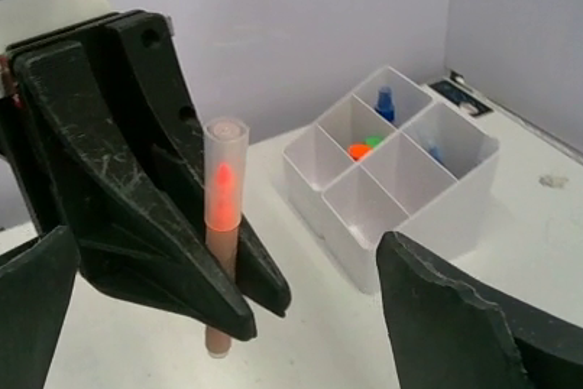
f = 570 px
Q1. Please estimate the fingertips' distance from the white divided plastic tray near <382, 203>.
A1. 44.3 centimetres in a straight line.

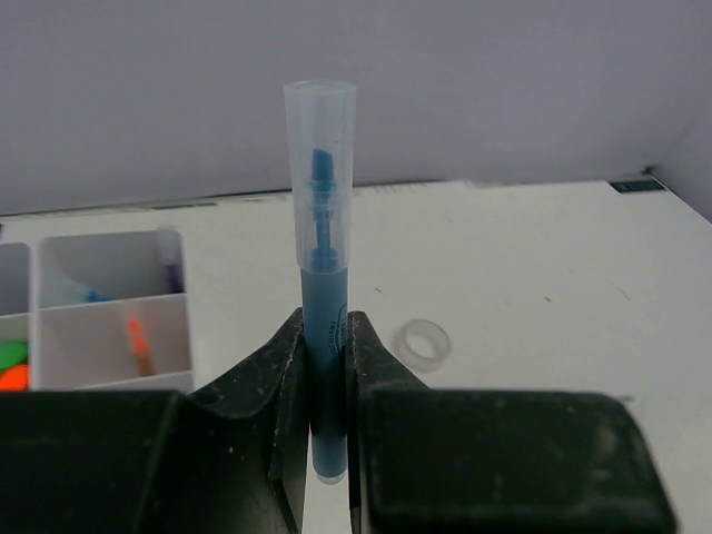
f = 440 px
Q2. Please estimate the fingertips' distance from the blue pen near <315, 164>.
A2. 7.0 centimetres in a straight line.

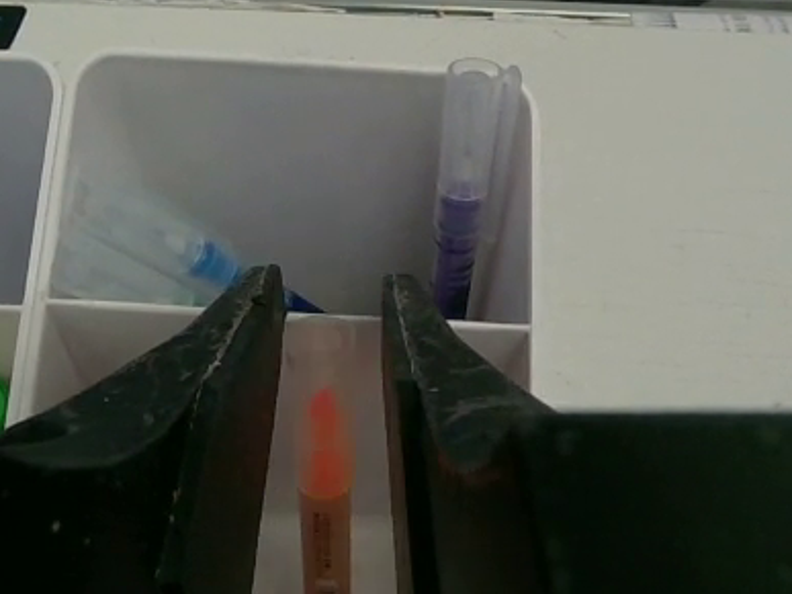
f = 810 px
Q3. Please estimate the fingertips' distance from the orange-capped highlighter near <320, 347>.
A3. 1.6 centimetres in a straight line.

